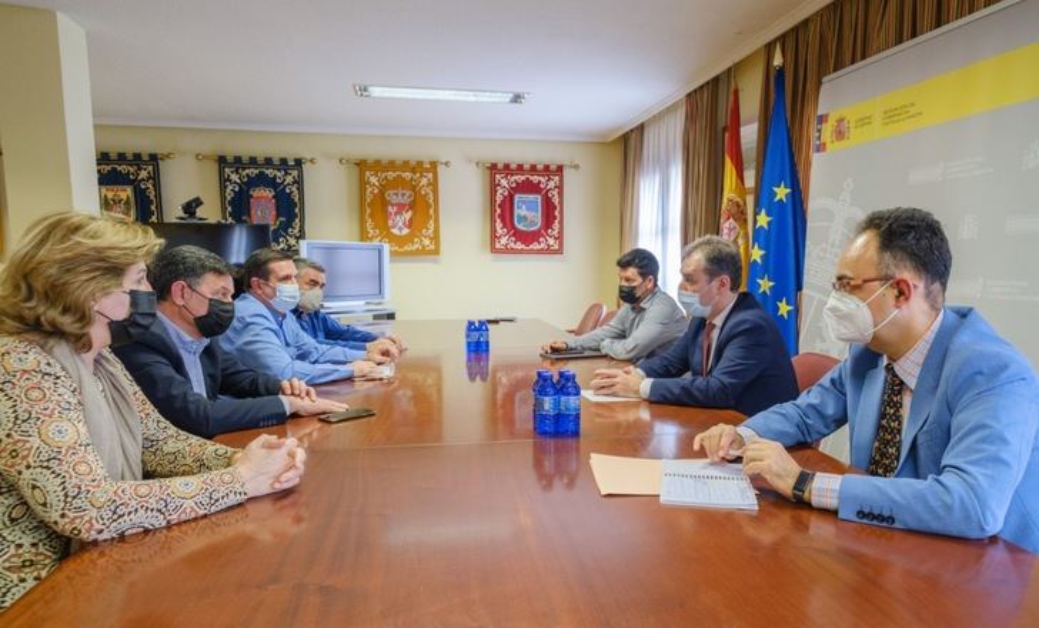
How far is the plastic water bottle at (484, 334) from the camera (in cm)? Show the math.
Endpoints: (483, 319), (483, 353)
Actual size ≈ 17.3 cm
Size in the image = 353 − 319 = 34 px
Focal length ≈ 580 px
Depth = focal length × actual size / size in the image = 580 × 17.3 / 34 = 295.1 cm
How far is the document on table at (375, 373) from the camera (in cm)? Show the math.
Endpoints: (356, 375), (395, 372)
Actual size ≈ 15.9 cm
Size in the image = √((395 − 356)² + (375 − 372)²) = 39 px
Depth = focal length × actual size / size in the image = 580 × 15.9 / 39 = 236.5 cm
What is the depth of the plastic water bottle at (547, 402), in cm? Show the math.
Endpoints: (545, 369), (544, 436)
Actual size ≈ 18.0 cm
Size in the image = √((545 − 544)² + (436 − 369)²) = 67 px
Depth = focal length × actual size / size in the image = 580 × 18.0 / 67 = 155.8 cm
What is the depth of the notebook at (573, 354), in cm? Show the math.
Endpoints: (542, 356), (602, 353)
Actual size ≈ 30.1 cm
Size in the image = √((602 − 542)² + (356 − 353)²) = 60 px
Depth = focal length × actual size / size in the image = 580 × 30.1 / 60 = 291.0 cm
